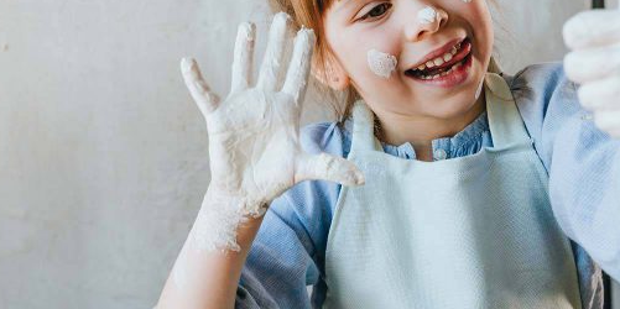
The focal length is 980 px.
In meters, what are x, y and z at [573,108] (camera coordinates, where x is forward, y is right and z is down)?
(0.94, 0.25, -0.04)

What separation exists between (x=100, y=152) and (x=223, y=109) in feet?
2.61

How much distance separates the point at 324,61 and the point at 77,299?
757 mm

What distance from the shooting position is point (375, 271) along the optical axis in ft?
3.20

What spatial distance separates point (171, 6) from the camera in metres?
1.58

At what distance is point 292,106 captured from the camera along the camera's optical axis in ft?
2.75

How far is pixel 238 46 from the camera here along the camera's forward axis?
834 mm

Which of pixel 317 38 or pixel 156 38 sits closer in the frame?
pixel 317 38

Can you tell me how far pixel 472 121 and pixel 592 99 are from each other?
0.43 metres

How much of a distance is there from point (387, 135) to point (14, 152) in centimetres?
73

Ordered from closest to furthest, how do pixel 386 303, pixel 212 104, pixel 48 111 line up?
1. pixel 212 104
2. pixel 386 303
3. pixel 48 111

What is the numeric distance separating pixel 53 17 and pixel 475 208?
834 millimetres

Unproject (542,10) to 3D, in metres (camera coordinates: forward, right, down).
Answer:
(1.84, 0.43, -0.27)

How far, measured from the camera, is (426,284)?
964 millimetres

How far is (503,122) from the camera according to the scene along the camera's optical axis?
1.01 meters

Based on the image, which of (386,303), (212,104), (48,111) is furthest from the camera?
(48,111)

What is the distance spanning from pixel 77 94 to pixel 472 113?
2.44ft

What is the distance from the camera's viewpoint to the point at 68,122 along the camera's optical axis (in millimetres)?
1547

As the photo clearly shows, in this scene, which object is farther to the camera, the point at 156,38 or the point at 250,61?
the point at 156,38

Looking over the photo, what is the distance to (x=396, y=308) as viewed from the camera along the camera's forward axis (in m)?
0.97

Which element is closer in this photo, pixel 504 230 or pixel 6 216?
pixel 504 230

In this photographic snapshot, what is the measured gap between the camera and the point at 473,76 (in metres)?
0.94

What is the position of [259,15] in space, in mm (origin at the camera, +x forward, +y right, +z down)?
(1637, -85, -231)
